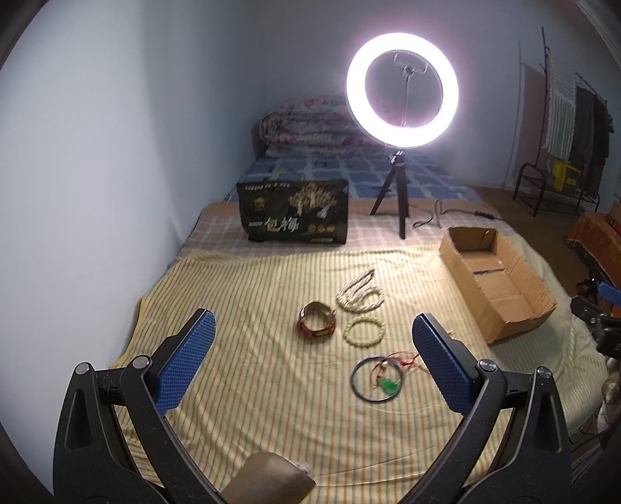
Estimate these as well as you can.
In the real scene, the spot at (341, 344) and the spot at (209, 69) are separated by 0.859 m, point to point.
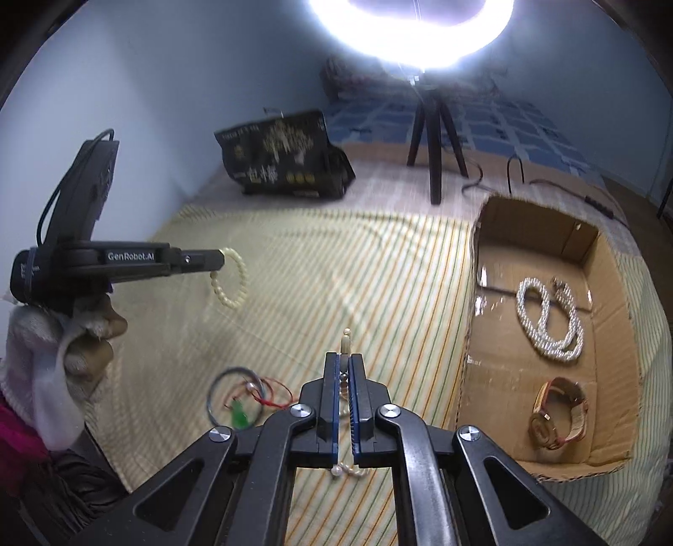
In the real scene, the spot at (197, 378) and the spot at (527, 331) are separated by 0.343 m, point to point.
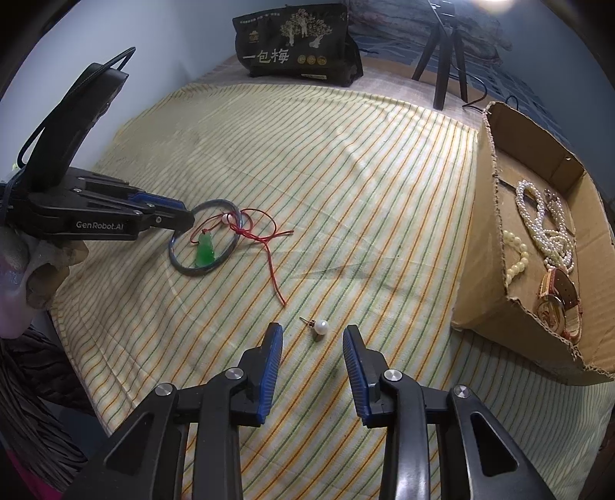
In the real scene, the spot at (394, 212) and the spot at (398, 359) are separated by 0.105 m, point to point.
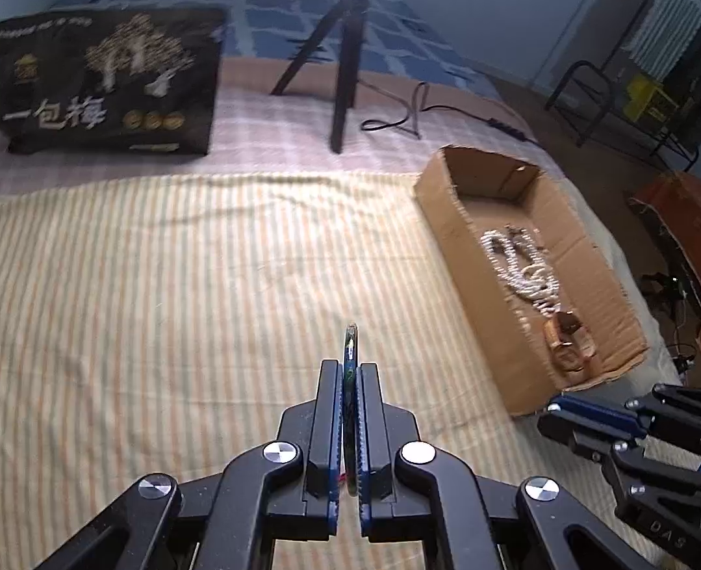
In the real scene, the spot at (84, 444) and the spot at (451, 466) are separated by 0.221 m, point to point.
